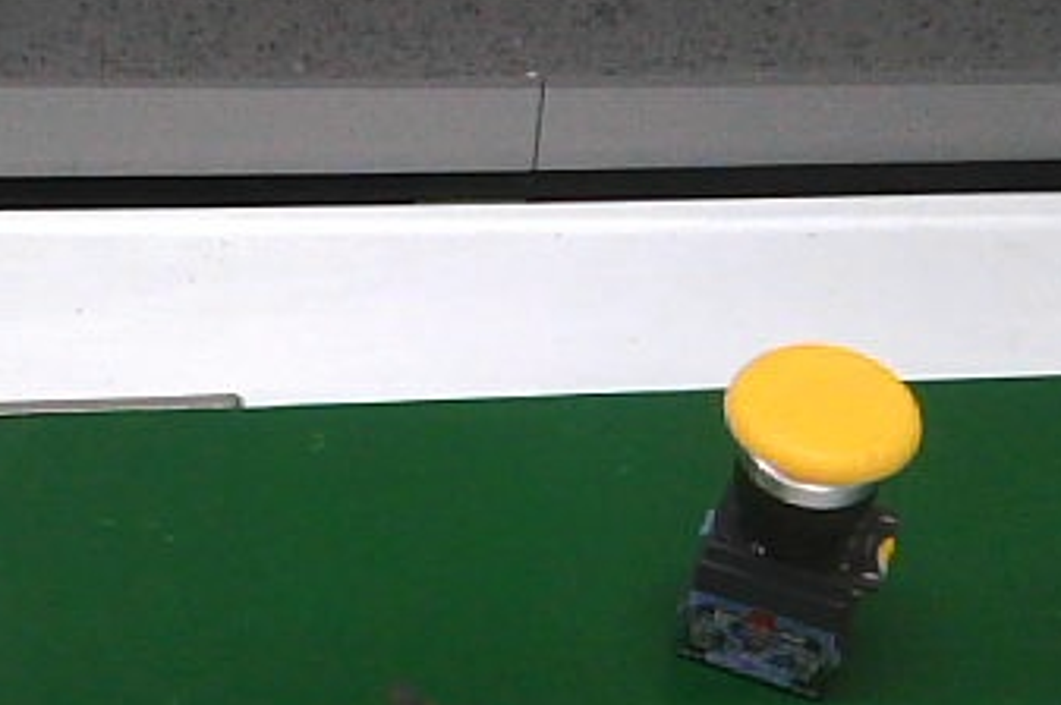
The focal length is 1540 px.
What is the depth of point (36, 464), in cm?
40.5
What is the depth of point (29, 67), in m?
0.557
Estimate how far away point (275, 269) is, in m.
0.570
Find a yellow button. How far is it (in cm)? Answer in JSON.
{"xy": [820, 410], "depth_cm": 31.0}
